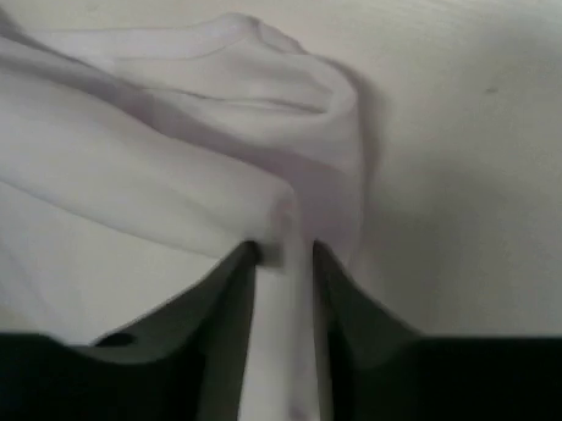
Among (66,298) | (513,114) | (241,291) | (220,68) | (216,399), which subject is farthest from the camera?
(66,298)

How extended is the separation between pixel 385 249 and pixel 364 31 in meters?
0.093

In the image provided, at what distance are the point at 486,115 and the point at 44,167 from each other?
17.3 centimetres

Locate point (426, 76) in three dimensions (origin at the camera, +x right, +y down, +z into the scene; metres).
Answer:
(0.056, -0.051, 0.178)

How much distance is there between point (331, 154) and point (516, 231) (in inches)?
3.10

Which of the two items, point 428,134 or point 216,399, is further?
point 428,134

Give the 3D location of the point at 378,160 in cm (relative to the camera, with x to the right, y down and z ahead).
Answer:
(4.1, -2.1, 19.9)

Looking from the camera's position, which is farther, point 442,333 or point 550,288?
point 442,333

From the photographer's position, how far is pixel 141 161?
0.179 metres

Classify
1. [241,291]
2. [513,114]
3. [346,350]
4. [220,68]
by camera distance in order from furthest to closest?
[220,68], [513,114], [241,291], [346,350]

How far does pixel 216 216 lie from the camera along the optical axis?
0.172m

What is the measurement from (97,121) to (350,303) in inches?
5.26

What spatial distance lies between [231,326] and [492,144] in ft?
0.410

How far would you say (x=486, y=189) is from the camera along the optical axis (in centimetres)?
18.3

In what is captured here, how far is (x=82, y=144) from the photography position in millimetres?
184

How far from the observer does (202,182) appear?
0.566ft

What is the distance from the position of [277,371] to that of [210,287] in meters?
0.111

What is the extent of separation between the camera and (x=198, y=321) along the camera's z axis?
0.277 ft

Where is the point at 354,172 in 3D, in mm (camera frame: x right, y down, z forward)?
(30, -15, 192)

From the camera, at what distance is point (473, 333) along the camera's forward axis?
0.680 feet

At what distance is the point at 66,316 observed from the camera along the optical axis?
287 millimetres

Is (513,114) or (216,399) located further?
(513,114)

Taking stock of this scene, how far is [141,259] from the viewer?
255mm
